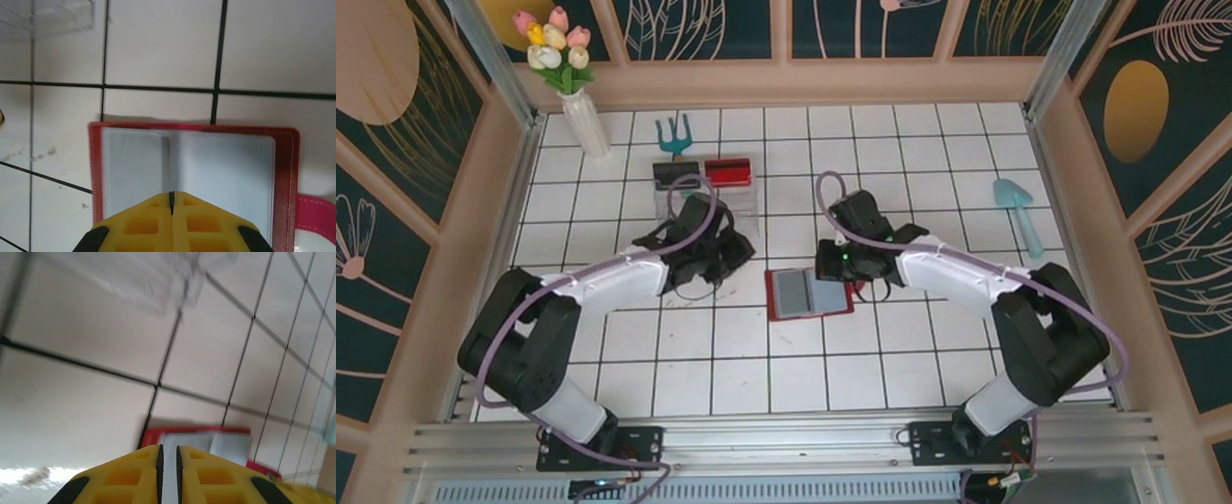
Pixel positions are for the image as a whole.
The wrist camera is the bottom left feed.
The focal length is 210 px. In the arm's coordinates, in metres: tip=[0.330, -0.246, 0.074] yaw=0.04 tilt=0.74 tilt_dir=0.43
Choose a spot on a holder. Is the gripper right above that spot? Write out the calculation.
Holder: at (210, 440)
Spot straight below the gripper: (109, 415)
Error right in the picture ≈ 0.095 m
Error up in the picture ≈ -0.047 m
Picture right, in the arm's axes = (cos(yaw), sin(yaw)) = (cos(0.04), sin(0.04)) = (0.999, 0.040)
Picture up, in the arm's axes = (-sin(yaw), cos(yaw)) = (-0.040, 0.999)
Move = error right × picture right + error up × picture up = 0.095 × (0.999, 0.040) + (-0.047) × (-0.040, 0.999) = (0.097, -0.043) m
Target = tip + move = (0.330, -0.246) + (0.097, -0.043) = (0.427, -0.289) m
Distance to move = √(0.097² + (-0.043)²) = 0.106 m
Lined up (within 0.02 m)? 0.106 ≥ 0.02, so no
